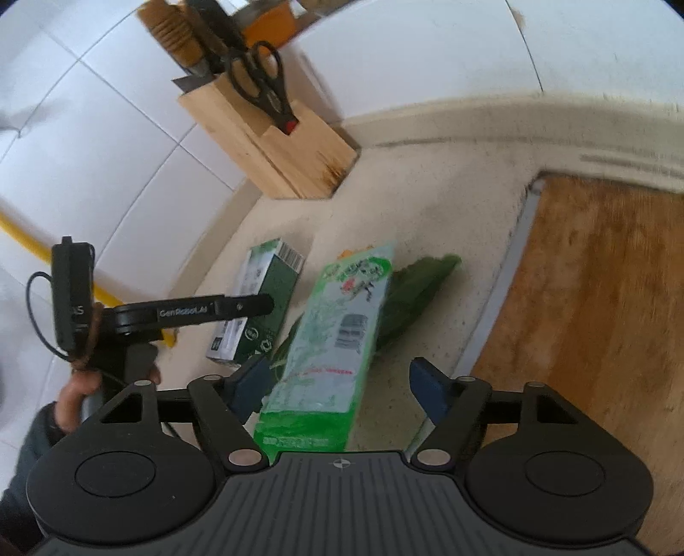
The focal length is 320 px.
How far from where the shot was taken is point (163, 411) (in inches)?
3.07

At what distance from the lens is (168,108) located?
15.20 inches

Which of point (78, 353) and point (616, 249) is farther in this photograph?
point (78, 353)

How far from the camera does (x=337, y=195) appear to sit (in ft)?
1.198

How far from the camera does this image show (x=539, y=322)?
0.141 meters

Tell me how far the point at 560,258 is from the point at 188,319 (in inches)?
9.69

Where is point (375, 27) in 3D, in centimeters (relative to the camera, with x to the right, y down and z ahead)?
(3.1, -24.1, 22.0)

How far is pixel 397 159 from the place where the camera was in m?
0.330

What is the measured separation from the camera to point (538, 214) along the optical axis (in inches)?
6.62

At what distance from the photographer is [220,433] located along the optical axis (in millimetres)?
63

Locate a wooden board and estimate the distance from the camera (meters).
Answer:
[599,300], 0.123 meters

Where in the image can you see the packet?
(331, 355)

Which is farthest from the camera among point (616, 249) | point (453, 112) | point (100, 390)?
point (453, 112)

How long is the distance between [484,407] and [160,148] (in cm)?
51.9

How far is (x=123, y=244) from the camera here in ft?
1.329

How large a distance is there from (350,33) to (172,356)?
1.574 feet

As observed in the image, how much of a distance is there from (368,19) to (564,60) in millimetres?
174

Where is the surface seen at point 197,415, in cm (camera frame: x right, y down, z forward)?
(-3.7, 3.2, 7.2)

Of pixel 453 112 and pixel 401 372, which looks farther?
pixel 453 112
